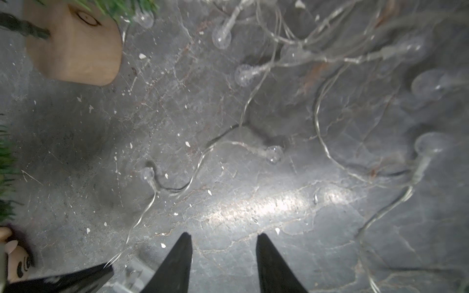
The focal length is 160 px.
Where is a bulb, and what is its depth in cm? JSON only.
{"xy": [274, 151], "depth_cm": 15.4}
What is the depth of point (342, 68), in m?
0.126
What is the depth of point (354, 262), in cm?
14.8
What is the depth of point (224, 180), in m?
0.177
